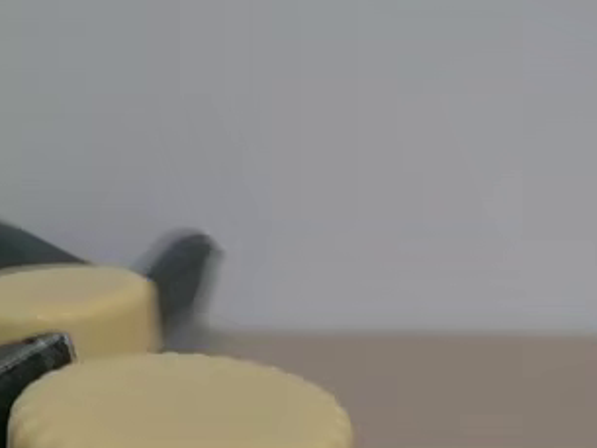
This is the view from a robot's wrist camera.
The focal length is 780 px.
Q1. Of pixel (75,308) and pixel (300,405), which sits deeper in the scene?
A1. pixel (75,308)

Q2. Is pixel (143,251) farther from the camera than pixel (231,433), or is it the other way around?
A2. pixel (143,251)

Q3. distance pixel (231,433) and pixel (143,251)
No need to be exact. Spell it out.
A3. forty-eight centimetres

Q4. depth of pixel (53,447)
No need to be exact. Spell it out.
A4. seven centimetres

Q5. Camera-to-pixel (163,378) range? No need to be exact. Spell it out.
A5. eight centimetres

Q6. Is pixel (100,427) less than 4 centimetres out from the lens?
A6. nope

